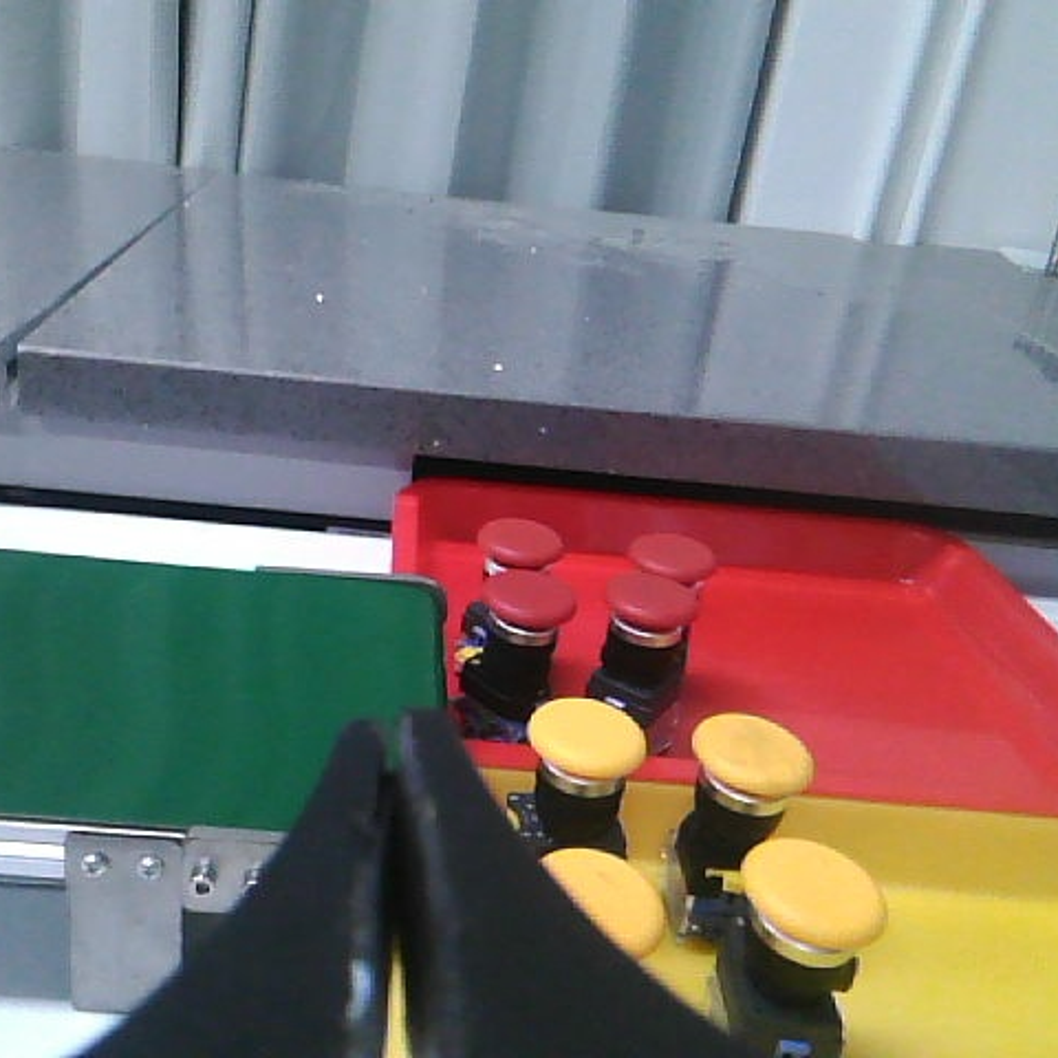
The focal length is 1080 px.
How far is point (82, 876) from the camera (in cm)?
31.0
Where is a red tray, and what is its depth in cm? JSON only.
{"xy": [867, 633], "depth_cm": 57.2}
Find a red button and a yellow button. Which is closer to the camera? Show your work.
Red button: pixel (530, 600), depth: about 42.4 cm
Yellow button: pixel (611, 893), depth: about 29.3 cm
Depths: 29.3 < 42.4
Answer: yellow button
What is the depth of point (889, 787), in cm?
40.9
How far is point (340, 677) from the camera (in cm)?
38.1
